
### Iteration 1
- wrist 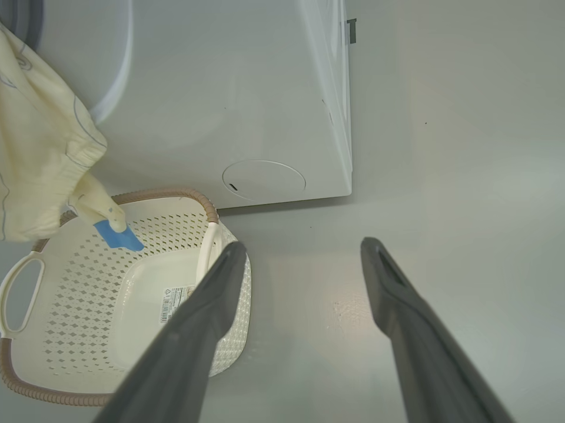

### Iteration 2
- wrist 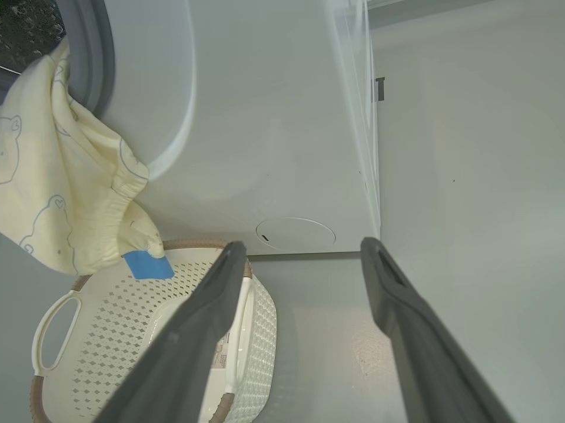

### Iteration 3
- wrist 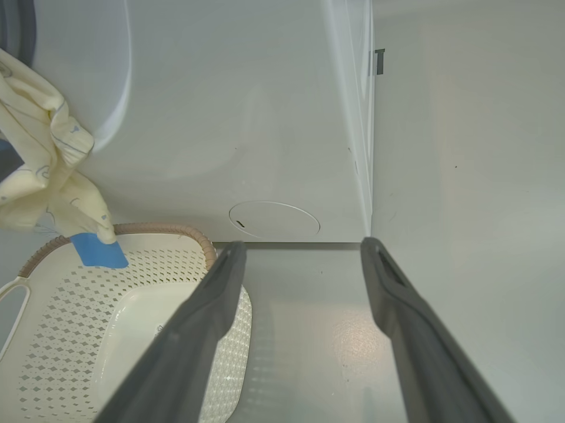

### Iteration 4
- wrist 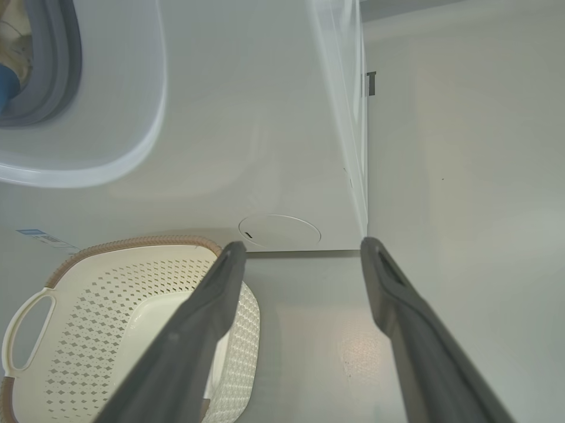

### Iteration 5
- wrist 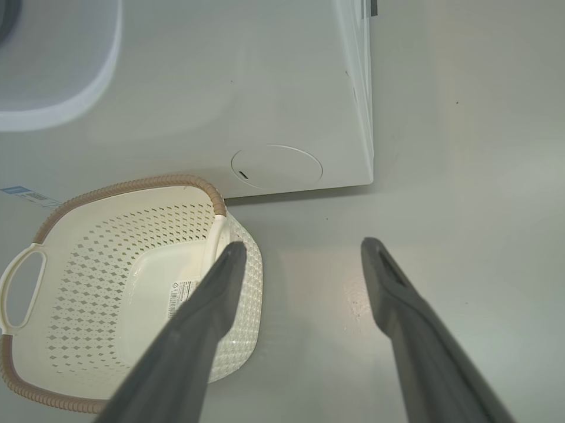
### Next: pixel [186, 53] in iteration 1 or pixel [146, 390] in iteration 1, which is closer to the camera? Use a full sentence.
Comparing pixel [186, 53] in iteration 1 and pixel [146, 390] in iteration 1, the smaller distance from the camera belongs to pixel [146, 390] in iteration 1.

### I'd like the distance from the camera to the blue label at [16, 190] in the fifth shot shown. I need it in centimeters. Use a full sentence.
Relative to the camera, the blue label at [16, 190] in the fifth shot shown sits at a depth of 48.0 cm.

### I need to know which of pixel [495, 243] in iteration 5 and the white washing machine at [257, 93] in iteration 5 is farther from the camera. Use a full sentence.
Given pixel [495, 243] in iteration 5 and the white washing machine at [257, 93] in iteration 5, the farther one from the lens is pixel [495, 243] in iteration 5.

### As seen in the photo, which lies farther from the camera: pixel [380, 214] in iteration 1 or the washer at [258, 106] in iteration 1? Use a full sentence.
Ranking pixel [380, 214] in iteration 1 and the washer at [258, 106] in iteration 1 by depth, the farther comes out as pixel [380, 214] in iteration 1.

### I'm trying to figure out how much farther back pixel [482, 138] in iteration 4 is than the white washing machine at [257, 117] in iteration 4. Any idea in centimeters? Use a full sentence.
Taking the white washing machine at [257, 117] in iteration 4 as the reference, pixel [482, 138] in iteration 4 is farther away by 22.9 cm.

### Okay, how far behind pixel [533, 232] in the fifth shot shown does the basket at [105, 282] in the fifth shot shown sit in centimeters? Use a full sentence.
The additional distance from the camera to the basket at [105, 282] in the fifth shot shown, beyond pixel [533, 232] in the fifth shot shown, is 17.7 cm.

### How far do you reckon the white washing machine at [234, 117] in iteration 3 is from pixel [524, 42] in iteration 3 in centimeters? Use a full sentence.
From the white washing machine at [234, 117] in iteration 3 to pixel [524, 42] in iteration 3 it is 55.6 cm.

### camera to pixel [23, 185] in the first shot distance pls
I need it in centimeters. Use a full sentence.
Pixel [23, 185] in the first shot appears at a camera distance of 25.5 cm.

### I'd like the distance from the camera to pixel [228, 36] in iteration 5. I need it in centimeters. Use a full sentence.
Looking through the camera, pixel [228, 36] in iteration 5 is about 18.3 cm away.

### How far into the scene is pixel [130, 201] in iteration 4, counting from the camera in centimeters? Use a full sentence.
From the lens, pixel [130, 201] in iteration 4 is about 35.8 cm away.

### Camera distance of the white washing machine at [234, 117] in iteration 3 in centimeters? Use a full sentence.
From where the picture was taken, the white washing machine at [234, 117] in iteration 3 is about 19.6 cm away.

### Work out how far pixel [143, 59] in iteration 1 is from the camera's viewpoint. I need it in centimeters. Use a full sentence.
The distance from the camera to pixel [143, 59] in iteration 1 is 22.0 cm.

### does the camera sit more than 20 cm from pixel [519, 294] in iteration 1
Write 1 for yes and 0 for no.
1

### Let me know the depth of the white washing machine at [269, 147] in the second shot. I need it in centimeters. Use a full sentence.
The camera is separated from the white washing machine at [269, 147] in the second shot by 24.8 cm.

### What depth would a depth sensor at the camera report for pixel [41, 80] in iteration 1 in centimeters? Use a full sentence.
From where the picture was taken, pixel [41, 80] in iteration 1 is about 25.3 cm away.

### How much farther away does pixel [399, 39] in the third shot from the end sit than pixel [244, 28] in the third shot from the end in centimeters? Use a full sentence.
Taking pixel [244, 28] in the third shot from the end as the reference, pixel [399, 39] in the third shot from the end is farther away by 40.7 cm.

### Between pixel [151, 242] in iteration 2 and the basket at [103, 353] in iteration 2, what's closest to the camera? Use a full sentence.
For pixel [151, 242] in iteration 2 versus the basket at [103, 353] in iteration 2, closer to the camera is pixel [151, 242] in iteration 2.

